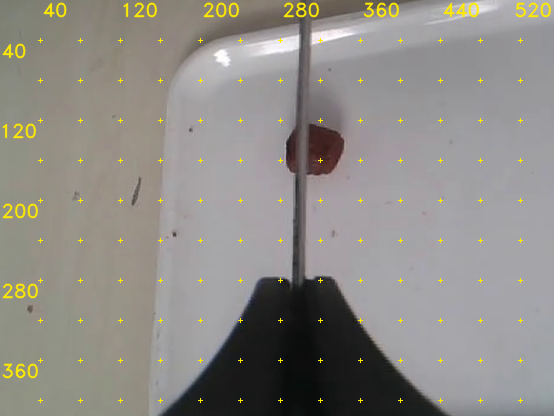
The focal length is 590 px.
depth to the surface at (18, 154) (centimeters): 31.1
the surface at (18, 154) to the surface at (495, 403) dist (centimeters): 25.3
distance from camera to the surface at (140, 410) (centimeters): 24.8
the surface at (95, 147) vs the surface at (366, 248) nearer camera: surface at (366, 248)
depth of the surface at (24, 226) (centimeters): 29.4
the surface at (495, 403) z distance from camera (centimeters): 21.2
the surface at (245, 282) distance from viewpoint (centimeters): 25.2
